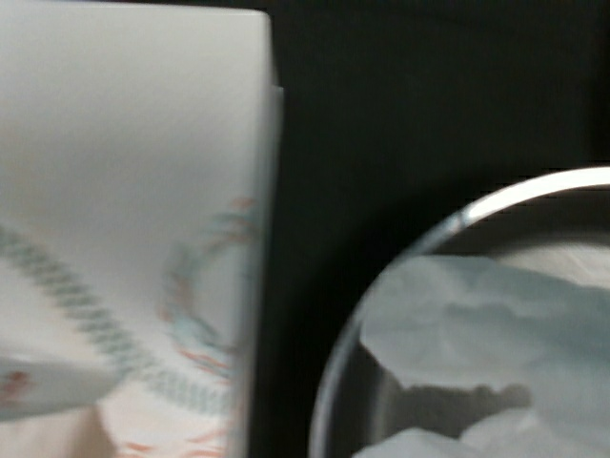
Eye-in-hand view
how far between the spot at pixel column 27, row 244 and the spot at pixel column 16, row 234
In millimeters, please. Roughly is fine.
-> 5 mm
Can you tell how far the spot at pixel column 27, row 244 is from the camera?
A. 98 mm B. 180 mm
-> B.
Is the spot at pixel column 145, row 244 in excess of 400 mm from the lens?
A. Yes B. No
-> B.
Camera distance of the spot at pixel column 538, row 234?
A. 184 mm B. 262 mm C. 129 mm D. 90 mm
-> B.
Please estimate how far the spot at pixel column 70, row 434 lies from the spot at pixel column 202, row 156.
A. 48 mm B. 197 mm C. 97 mm D. 24 mm
-> C.
Distance of the spot at pixel column 202, row 156 from the lens?
A. 181 mm B. 344 mm
-> A.
Need depth of the spot at pixel column 70, row 434 from the camera.
A. 185 mm B. 386 mm C. 89 mm
-> A.
